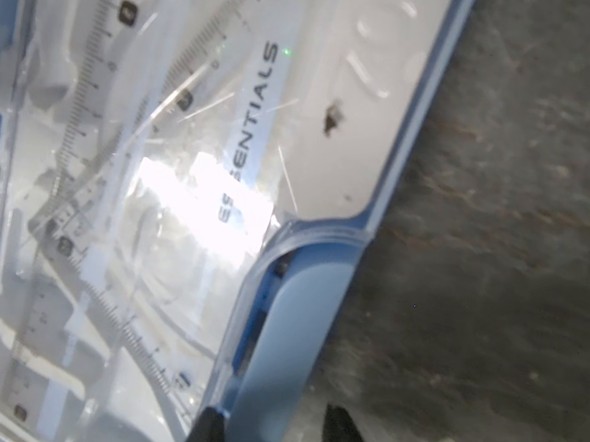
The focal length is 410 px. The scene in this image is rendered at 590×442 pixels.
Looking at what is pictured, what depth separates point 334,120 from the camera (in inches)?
3.01

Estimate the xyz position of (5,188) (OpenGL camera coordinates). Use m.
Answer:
(-0.076, 0.008, -0.104)

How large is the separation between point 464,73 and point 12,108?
4.18 inches

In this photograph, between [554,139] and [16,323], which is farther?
[16,323]

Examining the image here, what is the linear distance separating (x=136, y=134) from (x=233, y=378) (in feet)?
0.187

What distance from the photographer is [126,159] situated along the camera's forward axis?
0.304ft

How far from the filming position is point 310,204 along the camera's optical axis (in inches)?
3.19

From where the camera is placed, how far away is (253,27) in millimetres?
78

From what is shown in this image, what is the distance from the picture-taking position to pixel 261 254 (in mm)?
87

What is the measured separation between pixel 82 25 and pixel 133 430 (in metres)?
0.095

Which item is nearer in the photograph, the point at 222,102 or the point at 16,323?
the point at 222,102

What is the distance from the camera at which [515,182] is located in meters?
0.089

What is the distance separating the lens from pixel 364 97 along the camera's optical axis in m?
0.074

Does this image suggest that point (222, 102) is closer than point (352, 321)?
Yes

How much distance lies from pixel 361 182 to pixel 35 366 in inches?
3.95

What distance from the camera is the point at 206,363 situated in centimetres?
10.1

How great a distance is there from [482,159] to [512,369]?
47mm

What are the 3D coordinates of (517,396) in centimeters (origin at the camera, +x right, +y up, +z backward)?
(5.2, -3.8, -10.1)

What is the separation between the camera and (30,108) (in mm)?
95

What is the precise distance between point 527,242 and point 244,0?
3.01 inches

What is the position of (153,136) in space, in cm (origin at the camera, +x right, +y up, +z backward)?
(-3.2, 1.8, -9.0)
